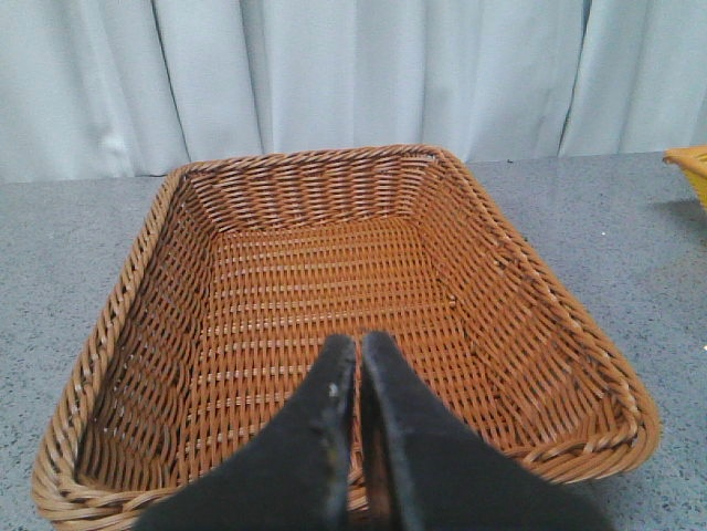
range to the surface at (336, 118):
60.8 centimeters
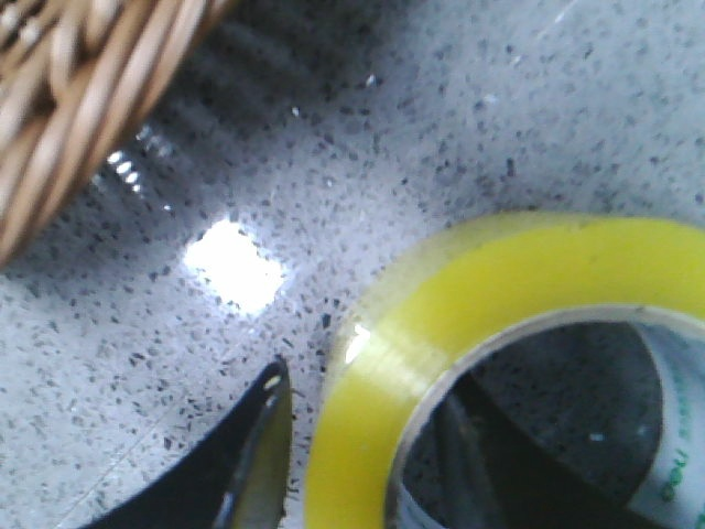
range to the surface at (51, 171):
8.0 centimeters
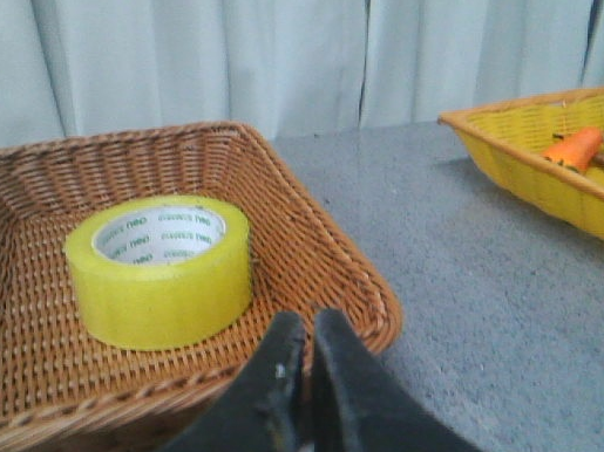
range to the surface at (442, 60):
74.6 centimeters
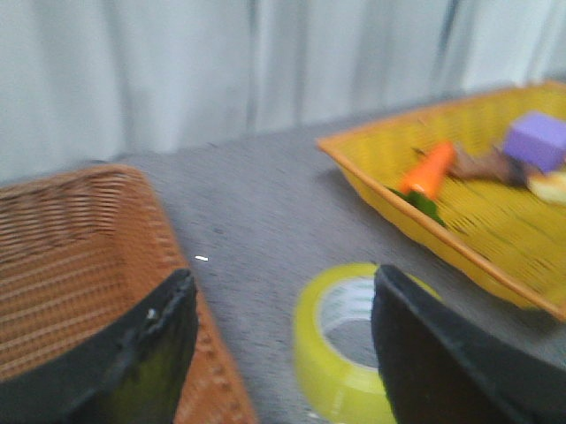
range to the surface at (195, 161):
56.4 centimeters
